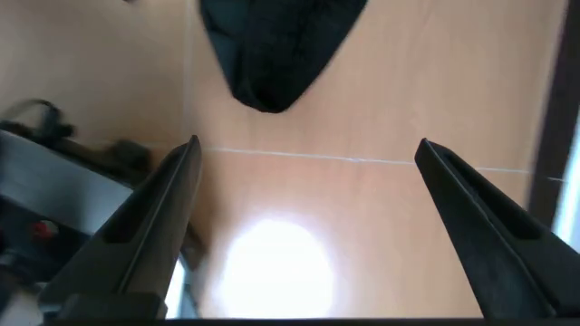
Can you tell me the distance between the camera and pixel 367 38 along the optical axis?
2.154 feet

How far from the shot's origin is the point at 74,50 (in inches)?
25.97

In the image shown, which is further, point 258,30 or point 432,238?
point 432,238

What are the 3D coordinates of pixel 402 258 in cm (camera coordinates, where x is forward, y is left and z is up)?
(70.6, -26.9, -22.8)

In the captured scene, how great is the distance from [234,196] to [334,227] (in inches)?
9.76

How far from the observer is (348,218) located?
0.697 meters

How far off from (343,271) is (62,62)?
0.809 m

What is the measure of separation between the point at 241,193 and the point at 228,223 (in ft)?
0.257

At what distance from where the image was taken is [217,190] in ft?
2.266

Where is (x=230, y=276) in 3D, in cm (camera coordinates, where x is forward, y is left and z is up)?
(71.1, 14.3, -27.4)

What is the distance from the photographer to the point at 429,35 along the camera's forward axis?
65.6 cm

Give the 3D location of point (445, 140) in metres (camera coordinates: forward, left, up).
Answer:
(0.676, -0.356, 0.051)

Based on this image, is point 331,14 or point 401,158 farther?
point 401,158

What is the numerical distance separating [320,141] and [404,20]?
1.071ft

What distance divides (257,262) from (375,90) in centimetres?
48.6

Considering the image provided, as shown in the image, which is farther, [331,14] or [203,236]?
[203,236]

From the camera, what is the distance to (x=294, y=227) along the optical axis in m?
0.699

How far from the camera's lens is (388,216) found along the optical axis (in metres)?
0.697

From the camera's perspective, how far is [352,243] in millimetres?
702

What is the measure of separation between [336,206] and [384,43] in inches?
15.12

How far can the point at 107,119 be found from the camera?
0.675 meters
